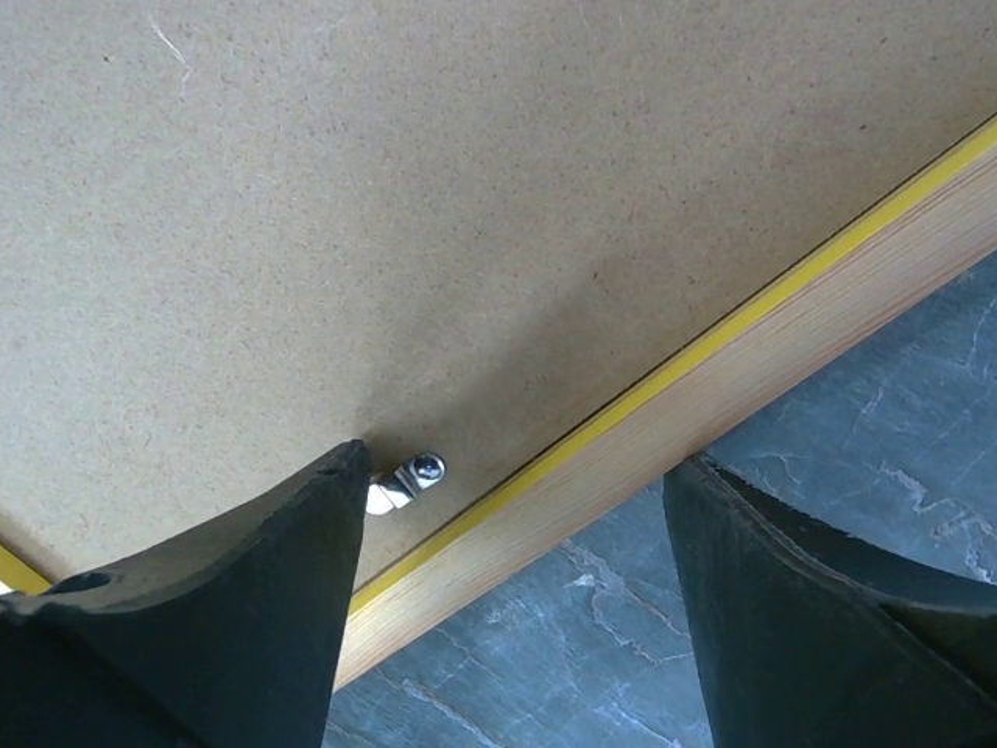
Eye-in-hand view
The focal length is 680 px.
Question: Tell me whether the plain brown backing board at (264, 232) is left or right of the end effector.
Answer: Left

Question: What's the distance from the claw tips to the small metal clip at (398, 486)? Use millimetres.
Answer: 27 millimetres

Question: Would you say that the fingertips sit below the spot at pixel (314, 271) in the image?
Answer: Yep

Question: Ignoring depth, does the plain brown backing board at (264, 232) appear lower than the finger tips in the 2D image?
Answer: Nope

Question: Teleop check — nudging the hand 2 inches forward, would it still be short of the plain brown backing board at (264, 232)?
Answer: Nope

